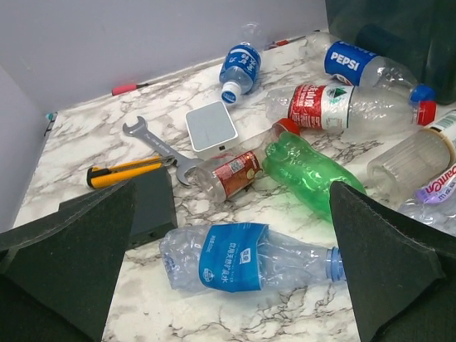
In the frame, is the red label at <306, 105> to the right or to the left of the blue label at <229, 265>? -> Right
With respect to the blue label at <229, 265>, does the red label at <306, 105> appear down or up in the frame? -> Up
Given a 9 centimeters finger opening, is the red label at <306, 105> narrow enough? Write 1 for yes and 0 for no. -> 1
